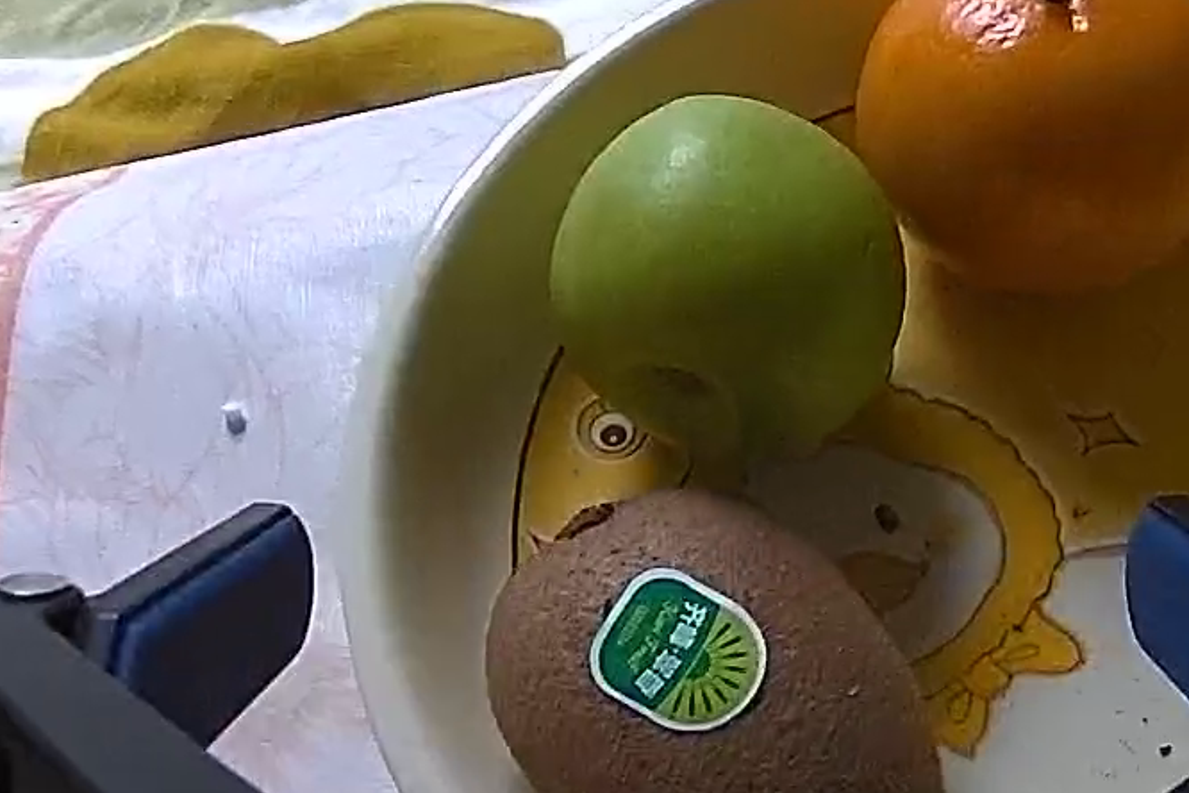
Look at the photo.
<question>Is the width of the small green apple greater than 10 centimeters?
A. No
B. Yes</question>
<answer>A</answer>
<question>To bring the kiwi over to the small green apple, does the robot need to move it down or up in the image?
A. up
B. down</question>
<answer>A</answer>
